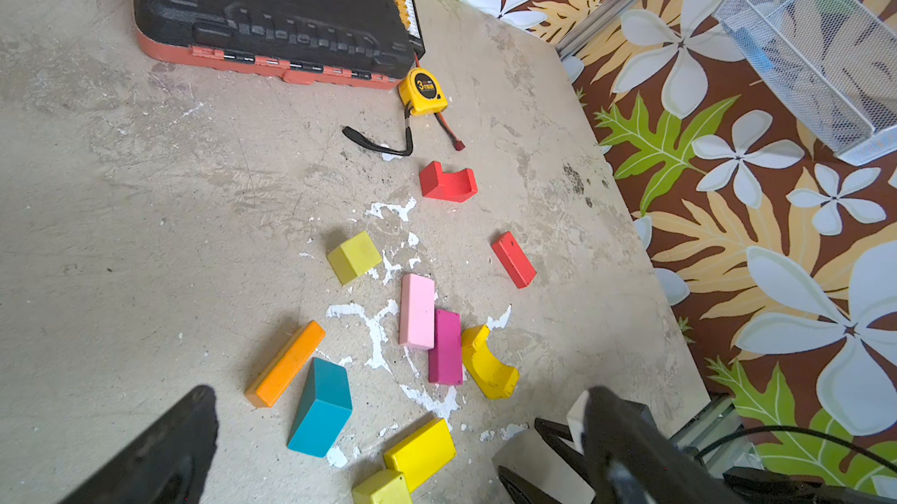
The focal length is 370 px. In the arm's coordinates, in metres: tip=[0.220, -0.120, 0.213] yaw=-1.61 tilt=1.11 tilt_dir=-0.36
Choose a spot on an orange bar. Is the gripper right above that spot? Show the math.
Orange bar: at (285, 365)
Where the gripper would land: (226, 432)
Gap right in the picture ≈ 0.024 m
Gap up in the picture ≈ 0.036 m
Picture right, in the arm's axes = (cos(yaw), sin(yaw)) = (cos(-1.61), sin(-1.61)) = (-0.039, -0.999)
Picture up, in the arm's axes = (-sin(yaw), cos(yaw)) = (0.999, -0.039)
Move = gap right × picture right + gap up × picture up = 0.024 × (-0.039, -0.999) + 0.036 × (0.999, -0.039) = (0.035, -0.025) m
Target = tip + move = (0.220, -0.120) + (0.035, -0.025) = (0.255, -0.145) m
Length of the move = √(0.035² + (-0.025)²) = 0.043 m
Lined up (within 0.02 m)? 0.043 ≥ 0.02, so no
